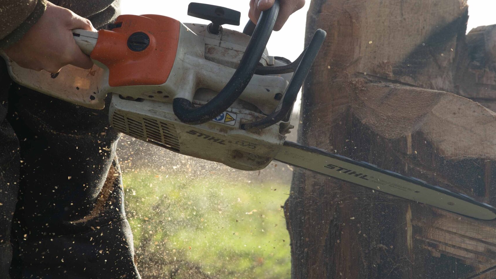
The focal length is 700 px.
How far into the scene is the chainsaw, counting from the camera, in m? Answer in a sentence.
It's 1.042 m away.
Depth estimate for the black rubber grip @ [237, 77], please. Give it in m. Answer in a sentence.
That's 1.046 m.
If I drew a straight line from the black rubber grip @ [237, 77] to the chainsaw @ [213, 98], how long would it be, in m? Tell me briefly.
Just about 0.048 m.
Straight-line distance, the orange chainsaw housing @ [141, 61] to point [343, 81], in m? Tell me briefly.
Around 0.503 m.
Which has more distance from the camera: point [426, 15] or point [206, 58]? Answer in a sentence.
Point [426, 15] lies farther out.
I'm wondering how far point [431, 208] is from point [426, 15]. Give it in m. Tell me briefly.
Approximately 0.387 m.
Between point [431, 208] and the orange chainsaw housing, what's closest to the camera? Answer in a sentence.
The nearer one is the orange chainsaw housing.
